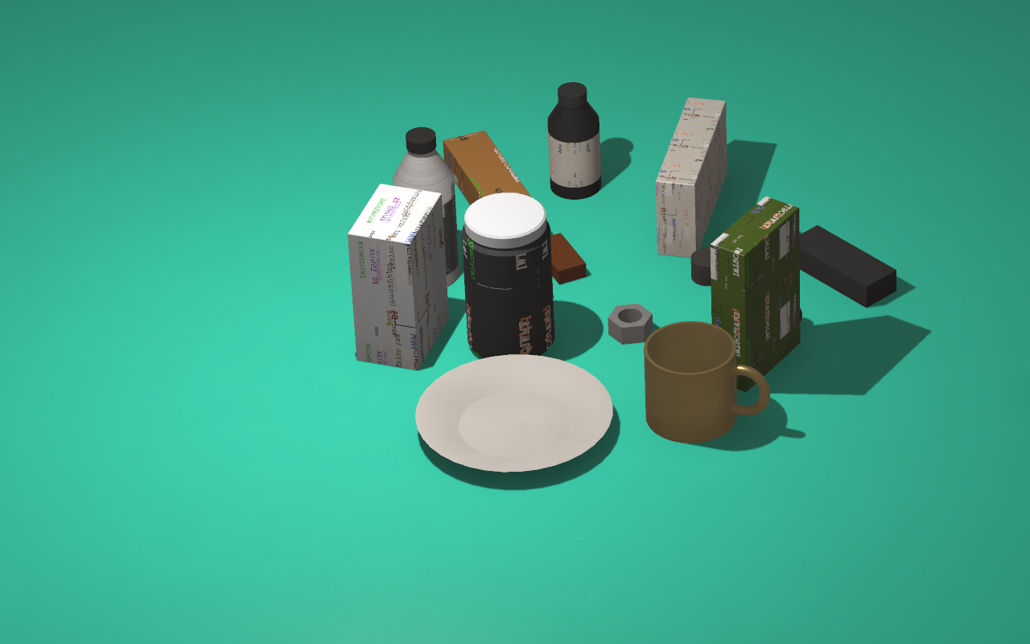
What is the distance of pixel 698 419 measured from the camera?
436.2 centimetres

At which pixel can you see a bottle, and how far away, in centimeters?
(574, 144), 468.8 centimeters

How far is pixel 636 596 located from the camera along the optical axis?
419.0 centimetres

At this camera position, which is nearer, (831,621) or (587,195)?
(831,621)

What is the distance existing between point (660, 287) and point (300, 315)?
36.2 centimetres

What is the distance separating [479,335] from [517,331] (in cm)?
4.1

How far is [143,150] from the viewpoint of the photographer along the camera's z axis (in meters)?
4.837

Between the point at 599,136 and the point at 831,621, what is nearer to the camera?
the point at 831,621

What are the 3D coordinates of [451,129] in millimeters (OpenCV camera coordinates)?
(-67, -204, 4847)

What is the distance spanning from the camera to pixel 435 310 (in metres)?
4.515

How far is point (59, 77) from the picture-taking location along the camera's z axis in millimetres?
4962

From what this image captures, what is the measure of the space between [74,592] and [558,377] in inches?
21.24

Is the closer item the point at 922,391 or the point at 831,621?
the point at 831,621

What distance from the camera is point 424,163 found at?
4531mm

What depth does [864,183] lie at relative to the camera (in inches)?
186.22

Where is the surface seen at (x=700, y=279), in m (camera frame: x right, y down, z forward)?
(0.186, -0.042, 4.588)

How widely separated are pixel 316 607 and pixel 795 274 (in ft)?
1.983

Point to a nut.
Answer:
(630, 324)

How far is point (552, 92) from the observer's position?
16.066ft
